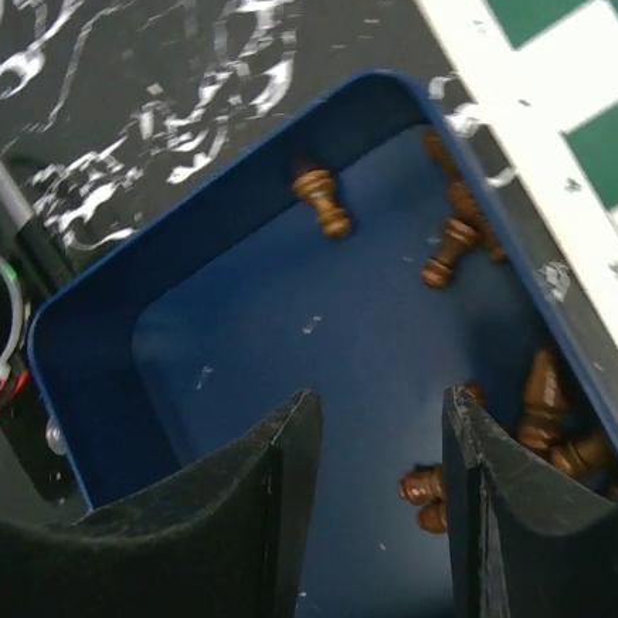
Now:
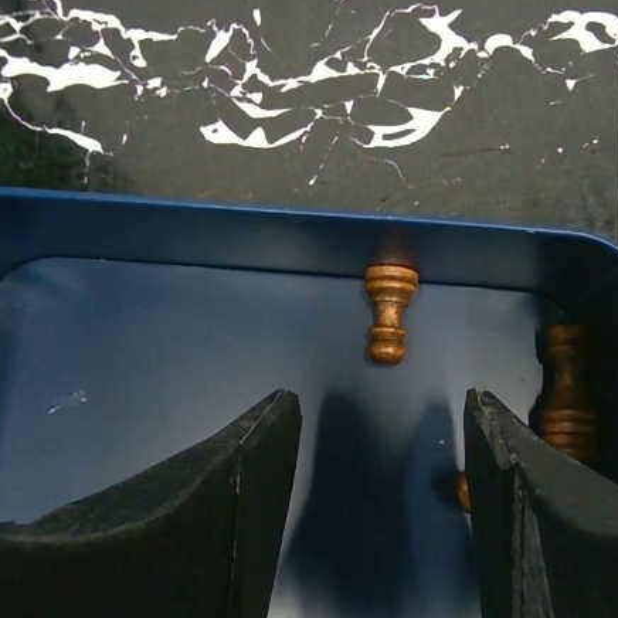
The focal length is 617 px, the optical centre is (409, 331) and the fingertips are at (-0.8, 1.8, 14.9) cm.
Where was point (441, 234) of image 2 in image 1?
[313, 131]
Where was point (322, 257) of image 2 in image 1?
[272, 201]
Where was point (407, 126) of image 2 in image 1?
[271, 84]
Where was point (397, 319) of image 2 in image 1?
[331, 204]
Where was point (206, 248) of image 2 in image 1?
[213, 241]
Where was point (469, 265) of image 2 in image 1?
[350, 139]
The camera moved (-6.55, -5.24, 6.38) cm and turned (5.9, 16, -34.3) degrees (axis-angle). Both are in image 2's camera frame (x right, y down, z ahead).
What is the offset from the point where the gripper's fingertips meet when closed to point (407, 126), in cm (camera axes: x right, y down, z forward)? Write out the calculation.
Same point in image 1: (271, 84)
Lens distortion: small
With the camera's turn undone = (271, 84) rotated by (-5.9, -16, 34.3) degrees = (252, 52)
Parallax in x = 252 - 407 = -155 px
Pixels from centre = 252 - 409 = -157 px
Depth = (focal length * move right - pixels from centre * move ahead) / parallax = (617 * (-6.55) - (-157) * 6.38) / (-155) = (-4041.35 - (-1001.66)) / (-155) = -3039.69 / (-155) = 19.6 cm
Right of the camera = (x - centre x) * depth / focal length = (407 - 409) * 19.6 / 617 = -0.1 cm
Down from the camera = (y - centre y) * depth / focal length = (126 - 331) * 19.6 / 617 = -6.5 cm
From the fingertips = (right, down, depth) - fingertips = (-0.1, -6.5, 19.6) - (-0.8, 1.8, 14.9) = (0.7, -8.3, 4.7) cm
Would closing now pinch that exact spot? no
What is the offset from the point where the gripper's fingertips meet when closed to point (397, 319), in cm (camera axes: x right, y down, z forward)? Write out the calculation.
Same point in image 1: (331, 204)
Lens distortion: small
With the camera's turn undone = (331, 204) rotated by (-5.9, -16, 34.3) degrees = (232, 186)
Parallax in x = 232 - 397 = -165 px
Pixels from centre = 232 - 409 = -177 px
Depth = (focal length * move right - pixels from centre * move ahead) / parallax = (617 * (-6.55) - (-177) * 6.38) / (-165) = (-4041.35 - (-1129.26)) / (-165) = -2912.09 / (-165) = 17.6 cm
Right of the camera = (x - centre x) * depth / focal length = (397 - 409) * 17.6 / 617 = -0.3 cm
Down from the camera = (y - centre y) * depth / focal length = (319 - 331) * 17.6 / 617 = -0.3 cm
From the fingertips = (right, down, depth) - fingertips = (-0.3, -0.3, 17.6) - (-0.8, 1.8, 14.9) = (0.5, -2.1, 2.7) cm
Would closing now pinch that exact spot? no
